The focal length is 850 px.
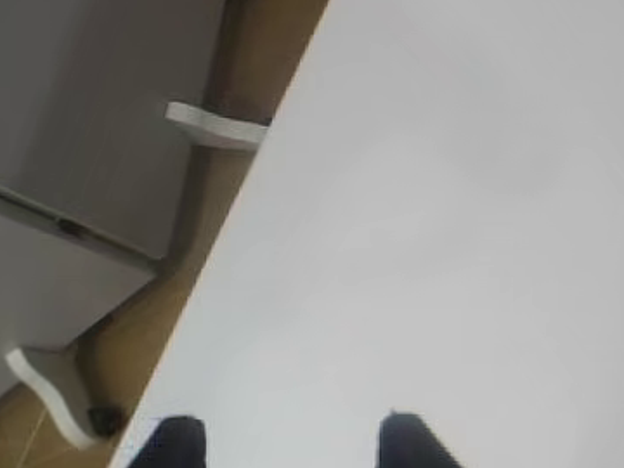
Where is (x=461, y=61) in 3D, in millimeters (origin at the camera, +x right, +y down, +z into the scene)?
(65, -75, 379)

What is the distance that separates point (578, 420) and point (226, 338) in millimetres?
153

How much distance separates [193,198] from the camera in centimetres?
118.4

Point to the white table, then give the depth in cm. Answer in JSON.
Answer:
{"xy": [550, 210], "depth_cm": 34.8}

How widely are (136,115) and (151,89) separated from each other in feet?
0.156

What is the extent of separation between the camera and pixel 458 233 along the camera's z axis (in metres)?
0.359

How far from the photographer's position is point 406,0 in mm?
398

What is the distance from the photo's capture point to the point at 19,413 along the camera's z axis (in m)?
1.179

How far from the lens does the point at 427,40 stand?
0.388 meters

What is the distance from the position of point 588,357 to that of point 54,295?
83.0 centimetres

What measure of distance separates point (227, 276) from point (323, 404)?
0.077m

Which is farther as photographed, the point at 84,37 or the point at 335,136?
the point at 84,37

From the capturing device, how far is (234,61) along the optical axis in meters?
1.238

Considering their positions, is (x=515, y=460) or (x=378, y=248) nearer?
(x=515, y=460)

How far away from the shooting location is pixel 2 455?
1.172 meters

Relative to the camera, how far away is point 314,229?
384 mm

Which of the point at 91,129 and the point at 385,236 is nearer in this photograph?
the point at 385,236

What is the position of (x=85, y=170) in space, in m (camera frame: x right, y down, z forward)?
(-0.264, -0.074, 0.989)
